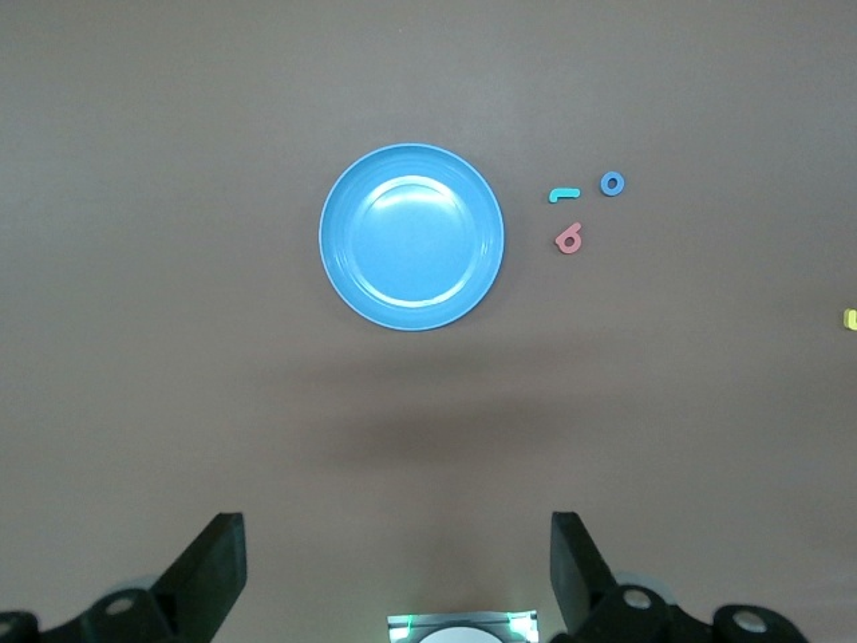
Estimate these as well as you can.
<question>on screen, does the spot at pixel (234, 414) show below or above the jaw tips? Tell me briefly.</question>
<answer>In the shot, the spot at pixel (234, 414) is above the jaw tips.</answer>
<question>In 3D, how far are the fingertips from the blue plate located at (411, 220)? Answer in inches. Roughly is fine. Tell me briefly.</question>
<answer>Roughly 17 in.</answer>
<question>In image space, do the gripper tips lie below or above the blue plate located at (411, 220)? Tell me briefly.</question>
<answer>The gripper tips appear below the blue plate located at (411, 220) in the shot.</answer>
